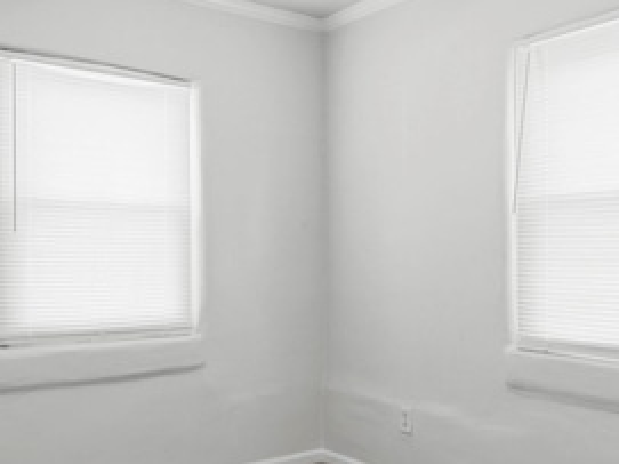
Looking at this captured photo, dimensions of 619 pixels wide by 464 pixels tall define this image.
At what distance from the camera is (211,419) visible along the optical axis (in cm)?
377

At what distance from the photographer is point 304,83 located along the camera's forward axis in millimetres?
4215

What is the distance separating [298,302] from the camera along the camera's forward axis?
13.6 feet

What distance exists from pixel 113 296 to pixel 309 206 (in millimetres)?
1286

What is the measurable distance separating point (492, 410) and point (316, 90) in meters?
2.10

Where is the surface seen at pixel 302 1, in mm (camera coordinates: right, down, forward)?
(-43, -1278, 3973)

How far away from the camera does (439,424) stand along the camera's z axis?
3.47 meters

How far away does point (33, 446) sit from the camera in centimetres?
319

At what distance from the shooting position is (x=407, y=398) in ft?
12.0

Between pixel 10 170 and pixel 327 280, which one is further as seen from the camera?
pixel 327 280

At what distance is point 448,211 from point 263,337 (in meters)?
1.28

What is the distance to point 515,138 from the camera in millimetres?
3199

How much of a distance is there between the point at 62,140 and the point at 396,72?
173 cm

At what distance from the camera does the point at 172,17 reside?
3713 mm

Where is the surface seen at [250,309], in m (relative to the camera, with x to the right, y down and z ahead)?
(-0.34, 0.43, 3.95)

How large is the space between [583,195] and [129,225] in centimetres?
213

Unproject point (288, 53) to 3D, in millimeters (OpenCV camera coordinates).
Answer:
(-125, -1035, 4160)

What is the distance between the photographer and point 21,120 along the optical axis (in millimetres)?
3248

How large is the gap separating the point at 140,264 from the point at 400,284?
135 centimetres

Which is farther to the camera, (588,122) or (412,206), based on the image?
(412,206)
